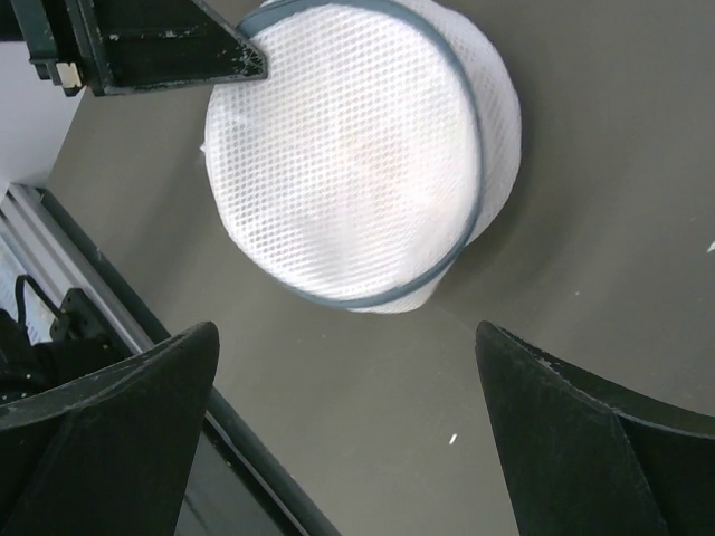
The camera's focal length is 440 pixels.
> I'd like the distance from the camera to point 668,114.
0.240 m.
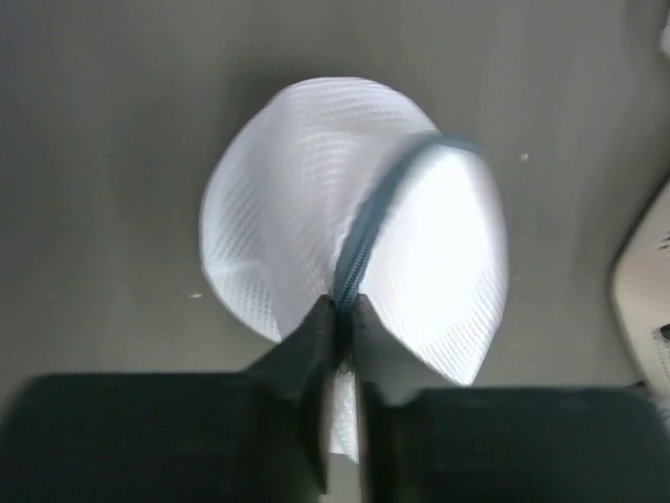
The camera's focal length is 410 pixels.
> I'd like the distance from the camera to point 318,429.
0.075 m.
